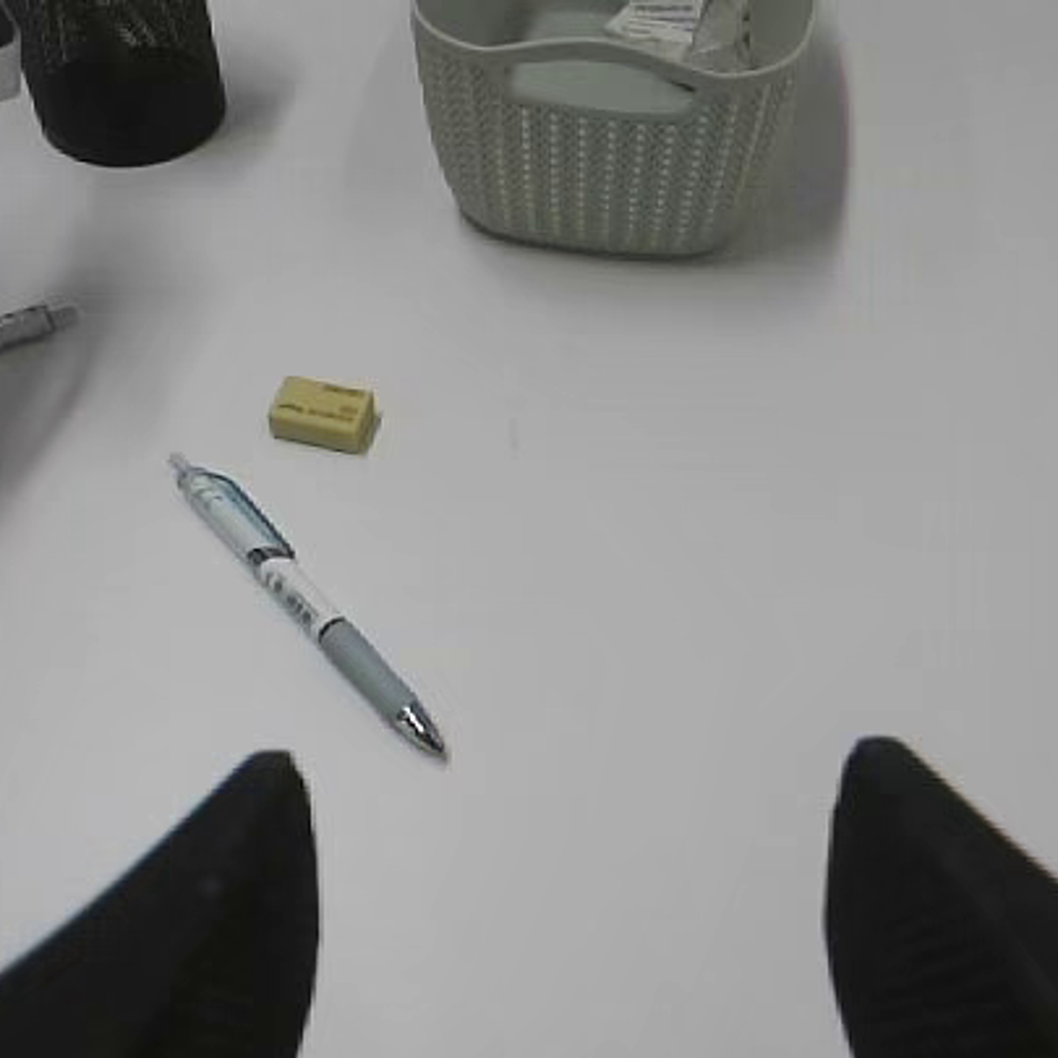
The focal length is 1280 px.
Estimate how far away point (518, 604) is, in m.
0.41
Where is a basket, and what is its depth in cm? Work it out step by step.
Location: (615, 144)
Edges: (429, 130), (782, 130)
Apparent span = 782 - 429 = 353 px
Real span ≈ 13.1 cm
Depth = focal length * real span / apparent span = 1280 * 13.1 / 353 = 47.5 cm
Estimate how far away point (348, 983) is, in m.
0.33
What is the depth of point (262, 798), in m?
0.11
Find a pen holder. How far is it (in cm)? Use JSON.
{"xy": [118, 66], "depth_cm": 50.4}
